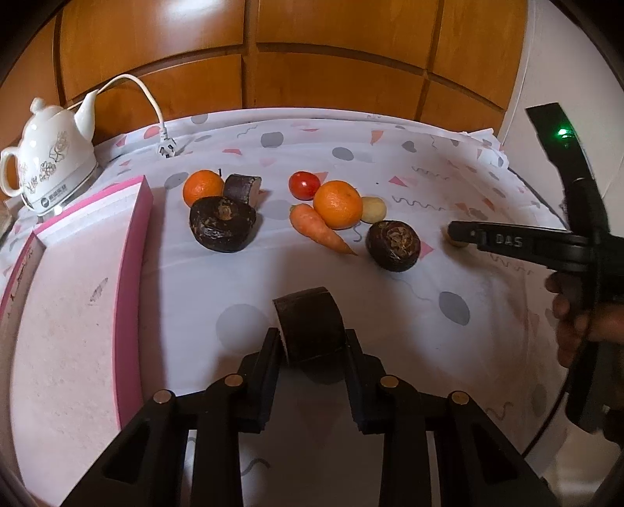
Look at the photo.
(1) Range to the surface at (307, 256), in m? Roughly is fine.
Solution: 0.17 m.
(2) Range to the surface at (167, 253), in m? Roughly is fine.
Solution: 0.16 m.
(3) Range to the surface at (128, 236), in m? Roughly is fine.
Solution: 0.13 m.
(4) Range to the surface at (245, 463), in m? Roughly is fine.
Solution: 0.08 m.
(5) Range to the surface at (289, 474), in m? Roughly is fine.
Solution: 0.08 m.
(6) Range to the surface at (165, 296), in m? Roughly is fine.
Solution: 0.13 m.
